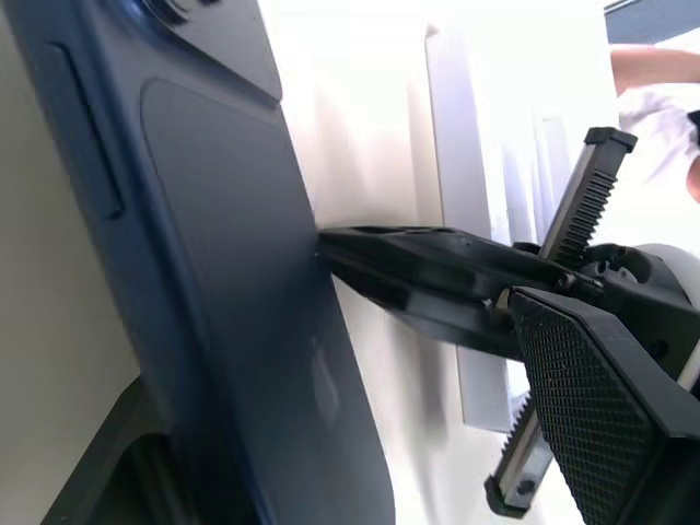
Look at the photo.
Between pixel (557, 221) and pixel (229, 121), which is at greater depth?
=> Pixel (557, 221) is further.
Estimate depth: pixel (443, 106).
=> 7.1 inches.
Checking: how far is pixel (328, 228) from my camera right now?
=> Roughly 4.9 inches from the viewpoint.
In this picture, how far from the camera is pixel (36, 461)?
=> 2.8 inches from the camera.
